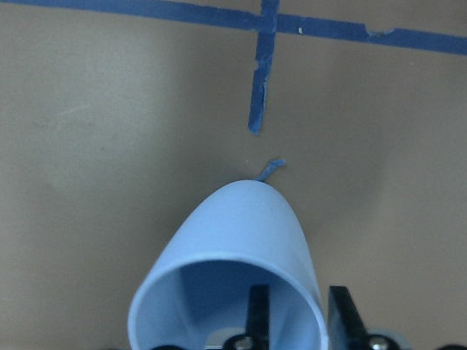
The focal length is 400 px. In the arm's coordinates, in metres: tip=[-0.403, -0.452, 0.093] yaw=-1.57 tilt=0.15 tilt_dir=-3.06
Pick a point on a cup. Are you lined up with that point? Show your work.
Cup: pixel (242, 240)
Spot straight below the gripper: (284, 217)
Offset right in the image ≈ -0.021 m
Offset up in the image ≈ 0.030 m, after correcting for the viewing angle (in raw pixels, the point is below the landing spot)
Image right, in the arm's axes = (cos(yaw), sin(yaw)) = (cos(-1.57), sin(-1.57)) = (0.001, -1.000)
Image up, in the arm's axes = (-sin(yaw), cos(yaw)) = (1.000, 0.001)
Move = offset right × image right + offset up × image up = -0.021 × (0.001, -1.000) + 0.030 × (1.000, 0.001) = (0.030, 0.021) m
Goal = tip + move = (-0.403, -0.452) + (0.030, 0.021) = (-0.373, -0.431) m
Length of the move = √(0.030² + 0.021²) = 0.037 m
Lined up (within 0.02 m)? 0.037 ≥ 0.02, so no
